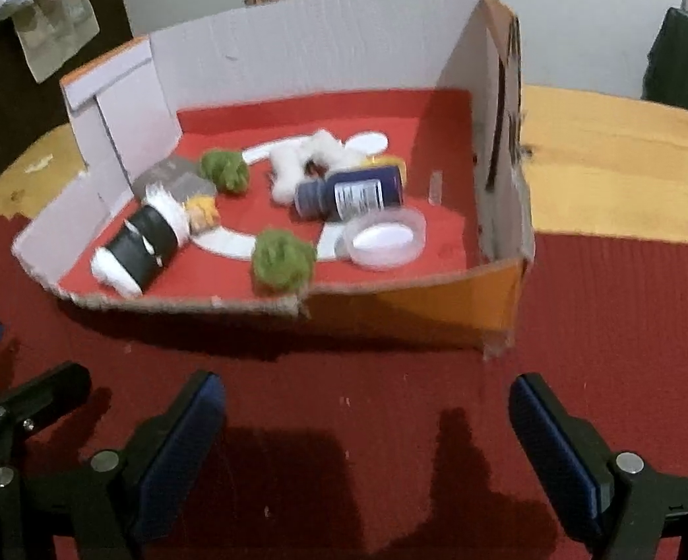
Along the optical axis, the point at (605, 138) lies beyond the point at (388, 434) by 0.128m.
Between the point at (607, 239) and the point at (177, 179), the greater distance from the camera belongs to the point at (177, 179).
The distance from the camera to the point at (514, 526) is 0.116m.
Seen from the camera, the point at (416, 492) lies further off than the point at (218, 398) by about 0.024m.
The point at (218, 398) and the point at (607, 239) sit about 0.213m from each other.
distance from the point at (388, 434) to the point at (177, 179) is roughly 0.218m
